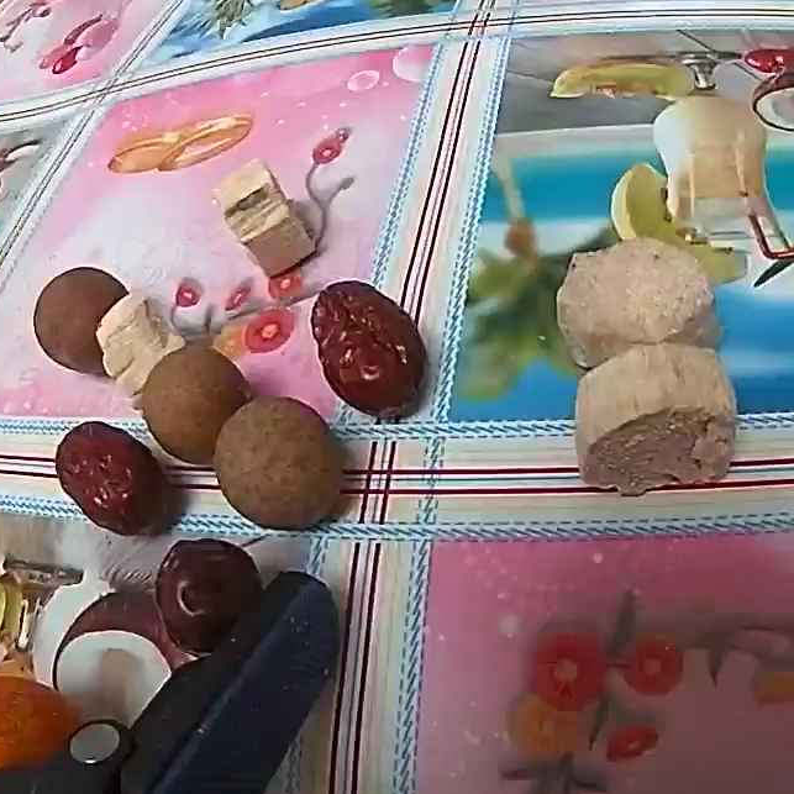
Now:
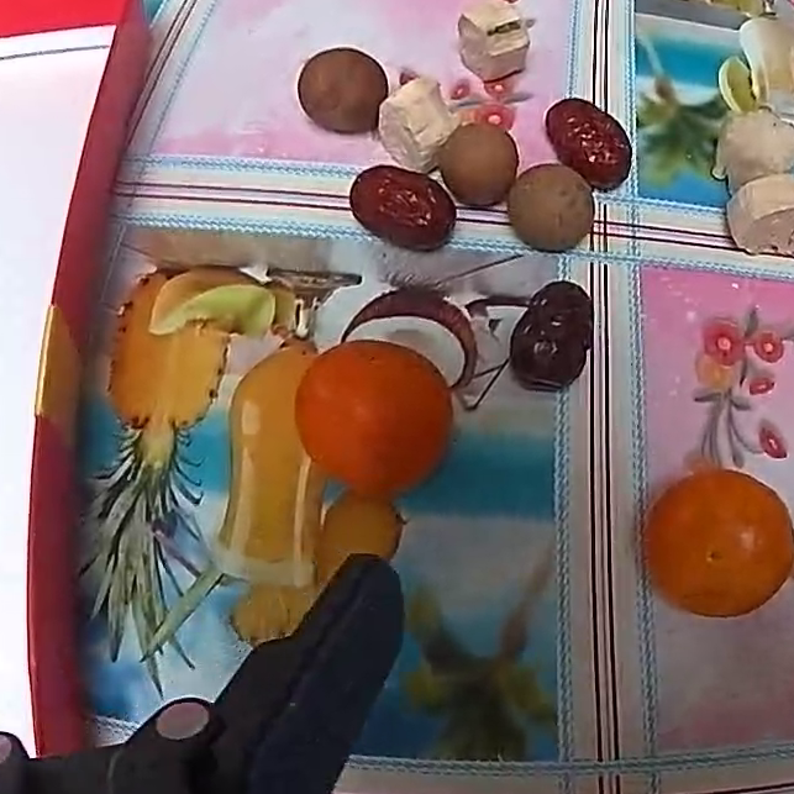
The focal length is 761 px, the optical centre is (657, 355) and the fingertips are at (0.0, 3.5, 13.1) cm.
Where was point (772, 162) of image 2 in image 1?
[638, 328]
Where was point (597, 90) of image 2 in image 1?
[415, 260]
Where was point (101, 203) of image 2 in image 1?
out of view
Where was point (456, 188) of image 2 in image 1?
[168, 444]
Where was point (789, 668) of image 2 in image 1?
out of view
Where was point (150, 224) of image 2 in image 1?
out of view
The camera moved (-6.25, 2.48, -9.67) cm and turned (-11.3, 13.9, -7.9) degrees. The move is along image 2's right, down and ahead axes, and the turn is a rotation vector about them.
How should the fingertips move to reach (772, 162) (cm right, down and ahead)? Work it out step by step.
In image 1: (638, 328)
Lens distortion: small
Corrected for the turn = (638, 328) rotated by (11.3, -13.9, 7.9) degrees = (460, 155)
Shift in x = 460 - 772 = -312 px
Pixels from centre = 460 - 657 = -197 px
Depth = (focal length * move right - pixels from centre * move ahead) / shift = (761 * (-6.25) - (-197) * (-9.67)) / (-312) = (-4756.25 - 1904.99) / (-312) = -6661.24 / (-312) = 21.4 cm
Right of the camera ~ 3.3 cm
Down from the camera ~ -5.6 cm
From the fingertips = (right, down, depth) - fingertips = (3.3, -5.6, 21.4) - (0.0, 3.5, 13.1) = (3.3, -9.1, 8.3) cm
Between the fingers? no
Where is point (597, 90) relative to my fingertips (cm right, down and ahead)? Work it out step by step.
In image 1: (415, 260)
Lens distortion: small
Corrected for the turn = (415, 260) rotated by (11.3, -13.9, 7.9) degrees = (200, 27)
Shift in x = 200 - 597 = -397 px
Pixels from centre = 200 - 657 = -457 px
Depth = (focal length * move right - pixels from centre * move ahead) / shift = (761 * (-6.25) - (-457) * (-9.67)) / (-397) = (-4756.25 - 4419.19) / (-397) = -9175.44 / (-397) = 23.1 cm
Right of the camera ~ -1.9 cm
Down from the camera ~ -8.4 cm
From the fingertips = (right, down, depth) - fingertips = (-1.9, -8.4, 23.1) - (0.0, 3.5, 13.1) = (-1.9, -11.9, 10.0) cm
Between the fingers? no
